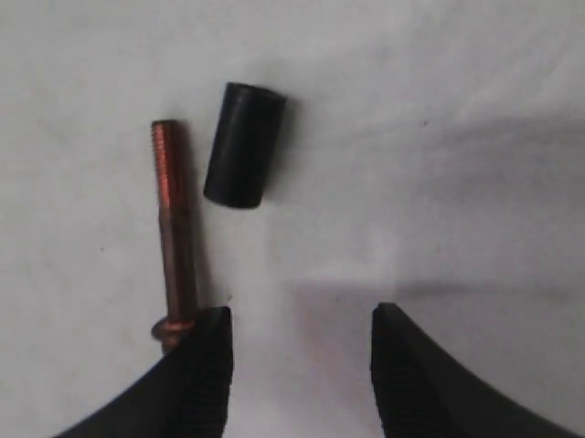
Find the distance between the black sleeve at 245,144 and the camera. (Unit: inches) roughly 5.4 in
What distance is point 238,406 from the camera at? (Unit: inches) roughly 6.9 in
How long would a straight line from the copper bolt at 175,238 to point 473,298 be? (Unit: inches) roughly 4.1 in
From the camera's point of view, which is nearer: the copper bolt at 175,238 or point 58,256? the copper bolt at 175,238
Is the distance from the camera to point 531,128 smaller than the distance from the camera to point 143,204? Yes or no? yes
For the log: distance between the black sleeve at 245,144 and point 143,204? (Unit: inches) roughly 2.2 in
